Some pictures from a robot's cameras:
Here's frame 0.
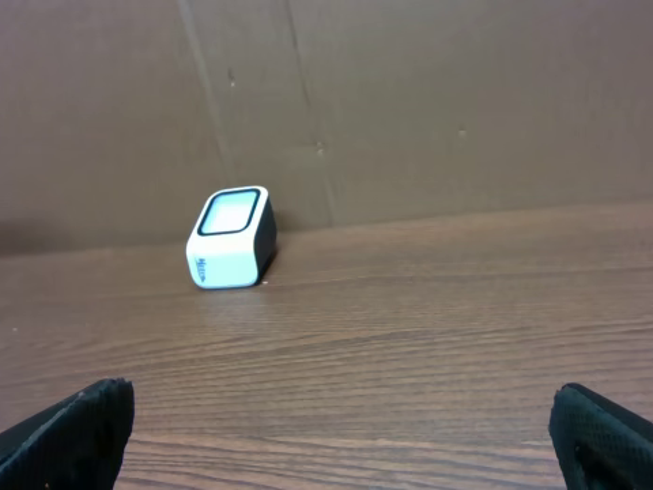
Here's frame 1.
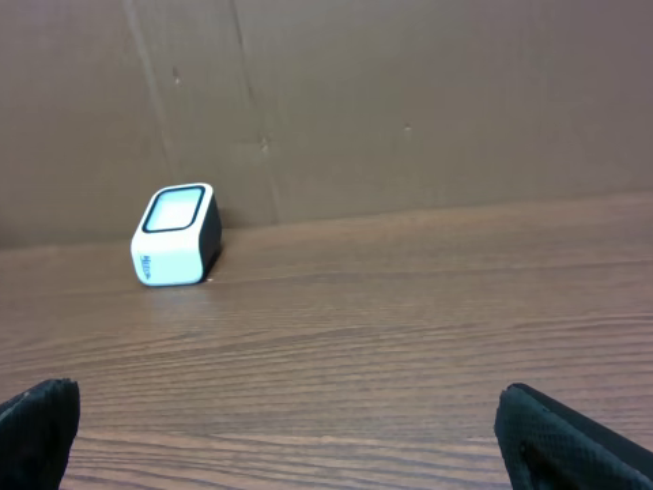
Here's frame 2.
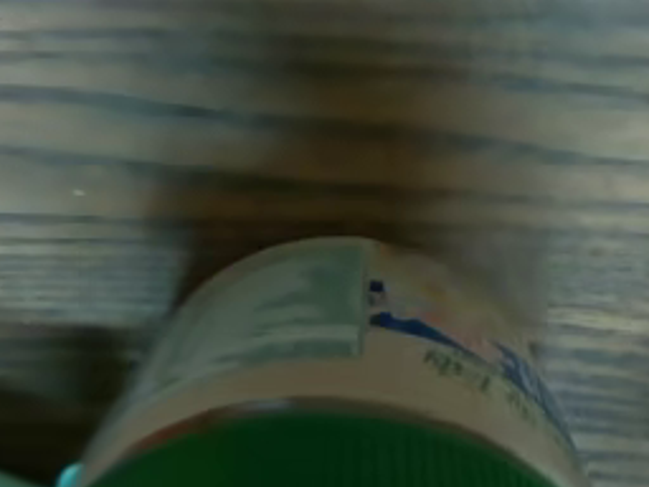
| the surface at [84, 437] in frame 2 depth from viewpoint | 14.5 cm. |
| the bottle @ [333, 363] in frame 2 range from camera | 8.1 cm. |
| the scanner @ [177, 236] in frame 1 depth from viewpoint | 51.1 cm. |
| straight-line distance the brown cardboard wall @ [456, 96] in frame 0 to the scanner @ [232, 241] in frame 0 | 33.0 cm. |
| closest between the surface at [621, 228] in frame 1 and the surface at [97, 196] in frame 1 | The surface at [621, 228] in frame 1. |
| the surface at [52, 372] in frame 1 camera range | 40.8 cm. |
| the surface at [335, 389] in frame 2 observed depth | 7.6 cm. |
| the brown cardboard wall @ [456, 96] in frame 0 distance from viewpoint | 54.4 cm. |
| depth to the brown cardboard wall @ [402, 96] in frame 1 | 56.0 cm. |
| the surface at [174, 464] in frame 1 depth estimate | 29.9 cm. |
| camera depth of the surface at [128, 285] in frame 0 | 61.9 cm. |
